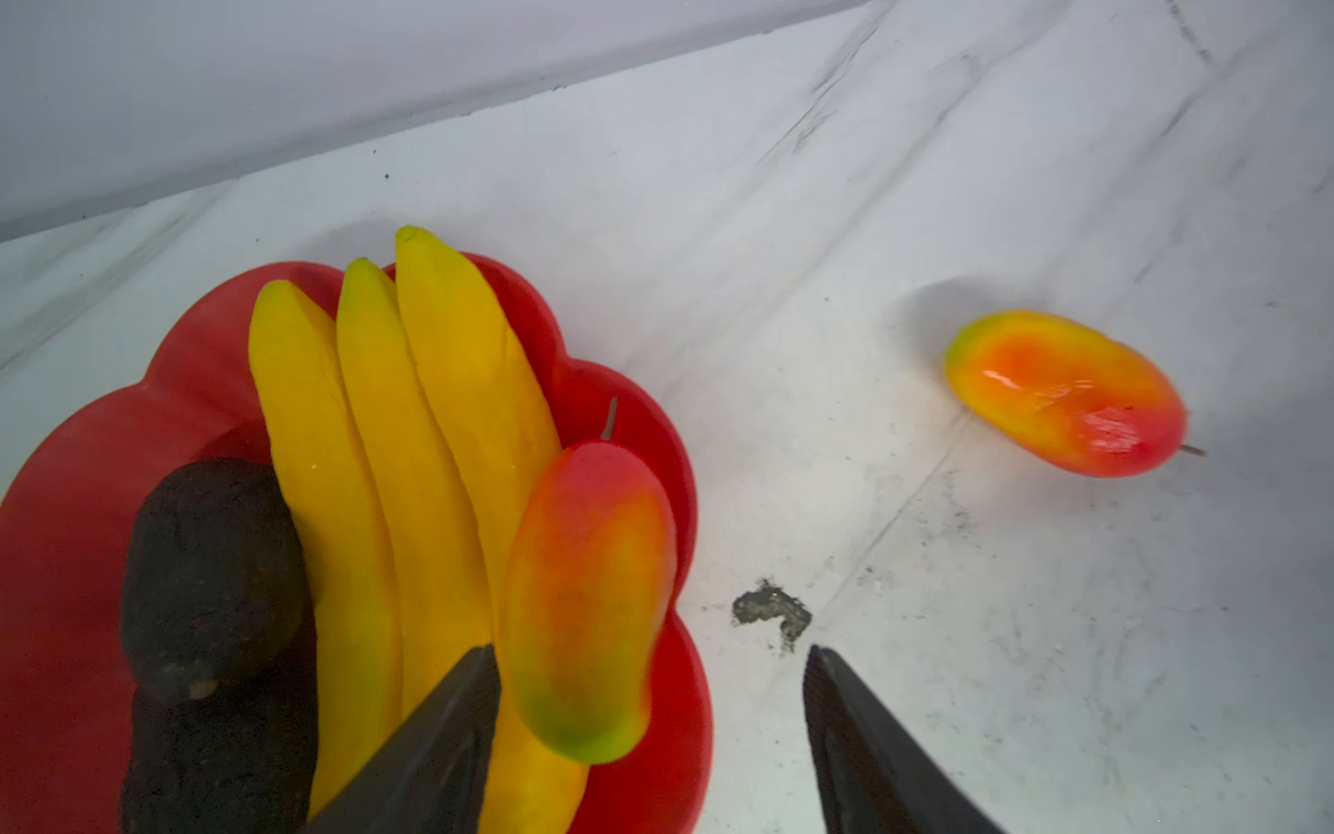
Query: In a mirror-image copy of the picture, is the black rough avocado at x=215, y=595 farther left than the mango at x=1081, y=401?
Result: no
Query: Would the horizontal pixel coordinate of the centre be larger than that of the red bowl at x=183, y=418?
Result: yes
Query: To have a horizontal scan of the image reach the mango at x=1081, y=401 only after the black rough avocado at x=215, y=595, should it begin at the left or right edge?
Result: left
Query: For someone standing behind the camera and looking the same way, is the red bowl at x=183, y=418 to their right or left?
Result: left
